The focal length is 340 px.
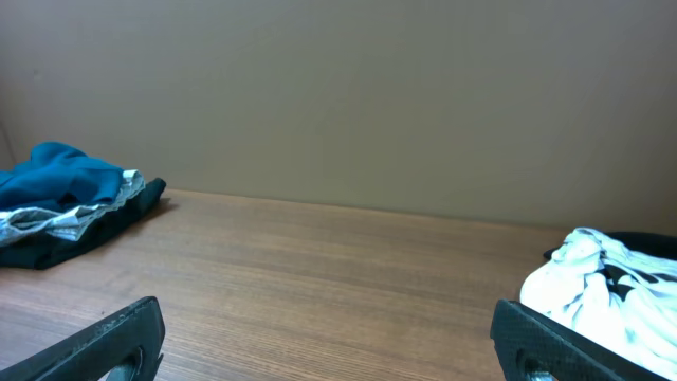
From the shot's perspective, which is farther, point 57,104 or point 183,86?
point 57,104

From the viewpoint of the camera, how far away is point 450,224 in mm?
587

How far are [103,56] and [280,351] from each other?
67.8 cm

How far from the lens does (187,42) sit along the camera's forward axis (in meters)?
0.617

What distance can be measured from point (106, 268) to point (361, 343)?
372mm

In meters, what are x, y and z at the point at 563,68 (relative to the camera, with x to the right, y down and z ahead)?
(0.327, -0.174, 0.487)

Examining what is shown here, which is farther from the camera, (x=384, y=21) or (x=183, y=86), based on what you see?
(x=183, y=86)

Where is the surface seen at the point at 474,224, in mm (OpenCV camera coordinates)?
(238, 61, 586)

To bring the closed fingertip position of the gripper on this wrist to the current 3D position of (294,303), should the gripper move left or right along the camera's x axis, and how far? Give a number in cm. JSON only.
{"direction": "left", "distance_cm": 4.8}

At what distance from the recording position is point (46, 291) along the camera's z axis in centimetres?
42.7

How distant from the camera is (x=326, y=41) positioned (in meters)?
0.556

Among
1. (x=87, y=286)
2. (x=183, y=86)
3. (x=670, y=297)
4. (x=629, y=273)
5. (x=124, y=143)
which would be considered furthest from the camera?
(x=124, y=143)

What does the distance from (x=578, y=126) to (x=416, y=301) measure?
36.7cm

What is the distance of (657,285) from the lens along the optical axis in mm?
378

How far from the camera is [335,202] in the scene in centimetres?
66.6

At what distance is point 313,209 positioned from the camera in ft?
2.139

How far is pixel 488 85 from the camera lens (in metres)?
0.520

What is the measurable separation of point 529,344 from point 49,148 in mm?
800

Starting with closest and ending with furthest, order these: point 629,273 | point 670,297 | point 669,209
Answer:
point 670,297 < point 629,273 < point 669,209

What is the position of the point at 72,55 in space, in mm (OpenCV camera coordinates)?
(-536, -273, 692)

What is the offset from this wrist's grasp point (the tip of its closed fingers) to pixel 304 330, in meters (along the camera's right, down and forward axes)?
(-0.033, 0.115, 0.270)

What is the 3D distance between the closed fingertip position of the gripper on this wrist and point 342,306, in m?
0.321

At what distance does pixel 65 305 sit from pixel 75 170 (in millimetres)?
235

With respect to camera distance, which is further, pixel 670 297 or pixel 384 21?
pixel 384 21

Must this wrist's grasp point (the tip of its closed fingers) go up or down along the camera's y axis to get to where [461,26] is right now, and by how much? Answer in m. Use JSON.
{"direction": "up", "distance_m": 0.273}

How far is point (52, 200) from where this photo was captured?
505 millimetres

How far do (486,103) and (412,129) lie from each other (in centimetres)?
12.0
